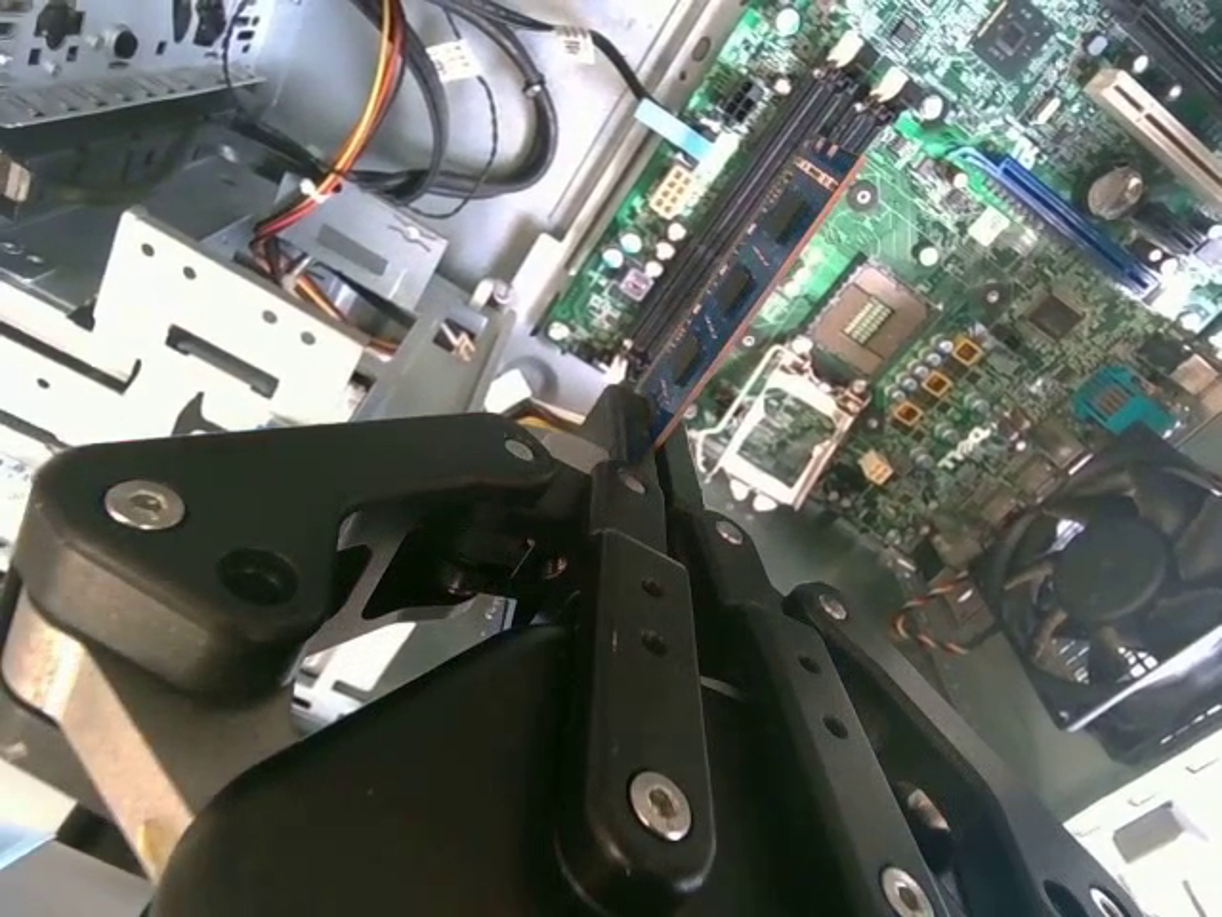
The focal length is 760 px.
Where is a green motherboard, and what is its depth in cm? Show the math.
Location: (965, 335)
Opposite edges: (694, 95), (1198, 424)
Span in pixels = √((1198 - 694)² + (424 - 95)²) = 602 px
True span ≈ 25.2 cm
Distance = focal length · true span / span in pixels = 760 · 25.2 / 602 = 31.8 cm
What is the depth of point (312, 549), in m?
0.07
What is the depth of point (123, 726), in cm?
6.2
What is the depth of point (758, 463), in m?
0.36
